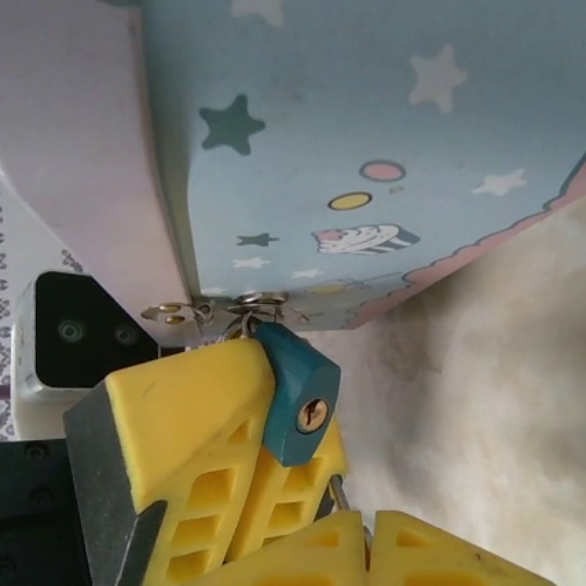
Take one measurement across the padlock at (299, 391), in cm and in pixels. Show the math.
Real span ~ 3.0 cm
Edges: (294, 334), (307, 463)
Span in pixels = sqrt((307 - 294)**2 + (463 - 334)**2) = 130 px
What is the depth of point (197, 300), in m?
0.11
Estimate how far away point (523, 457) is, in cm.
12.1
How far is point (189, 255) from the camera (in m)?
0.09
